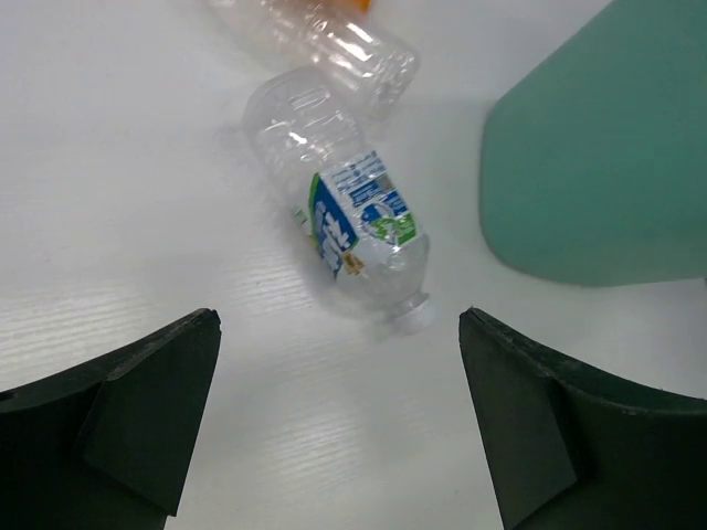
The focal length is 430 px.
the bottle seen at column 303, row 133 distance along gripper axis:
16.4 centimeters.
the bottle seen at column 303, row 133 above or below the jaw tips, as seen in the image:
Above.
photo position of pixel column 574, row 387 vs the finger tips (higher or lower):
Lower.
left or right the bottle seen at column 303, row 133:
Left.
